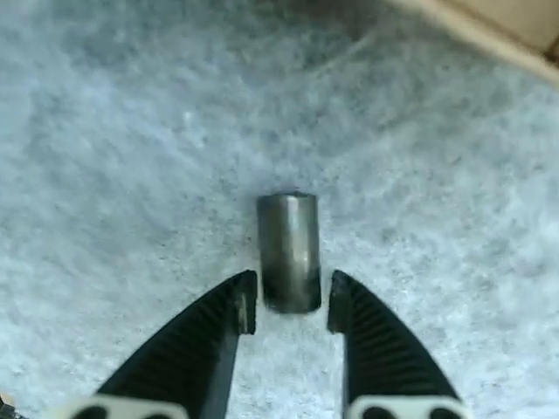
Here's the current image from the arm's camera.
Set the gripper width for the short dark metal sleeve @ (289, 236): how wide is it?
18 mm

